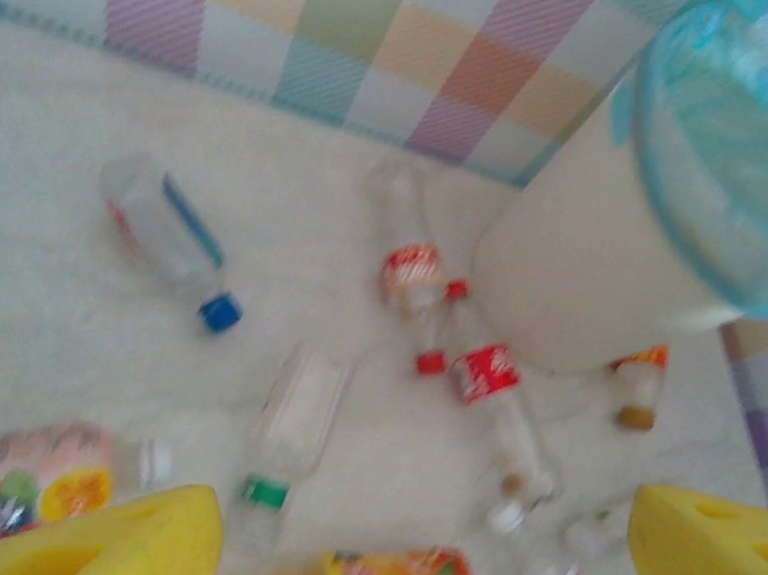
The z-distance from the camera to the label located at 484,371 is 52cm.
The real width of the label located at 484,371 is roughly 6cm.
